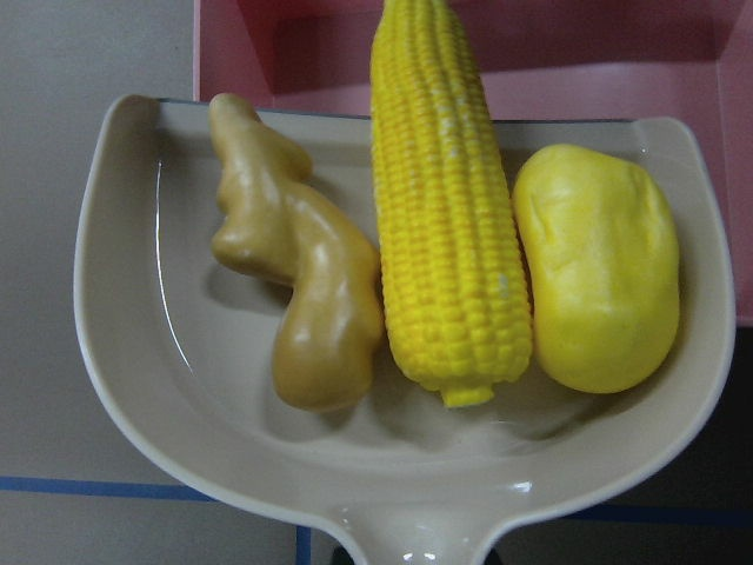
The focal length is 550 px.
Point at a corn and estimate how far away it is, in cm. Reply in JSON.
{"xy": [453, 277], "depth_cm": 17.5}
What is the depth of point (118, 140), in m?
0.21
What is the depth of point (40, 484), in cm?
39.7
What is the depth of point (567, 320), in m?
0.17
